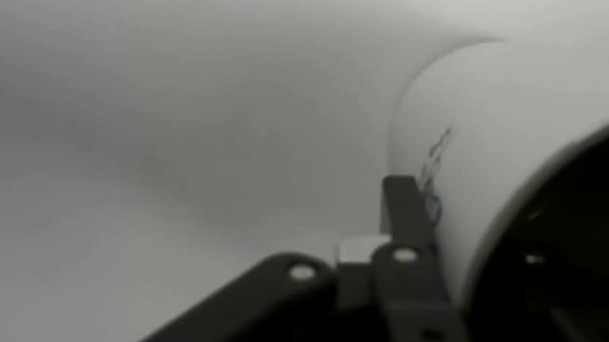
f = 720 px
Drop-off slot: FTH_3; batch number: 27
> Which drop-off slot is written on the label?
FTH_3
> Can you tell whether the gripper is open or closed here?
Not clear from this view
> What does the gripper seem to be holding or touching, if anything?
One of its dark fingers appears to be right up against the side of a pale, cup-like object.
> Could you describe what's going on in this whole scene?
This is a blurry black-and-white close-up with dark gripper parts at the bottom. On the right is a pale, rounded, cup-like object with dark markings on its side and a dark opening. The rest of the view is a plain, softly shaded light grey background.
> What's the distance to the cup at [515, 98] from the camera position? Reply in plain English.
Looks like 6.1 in.
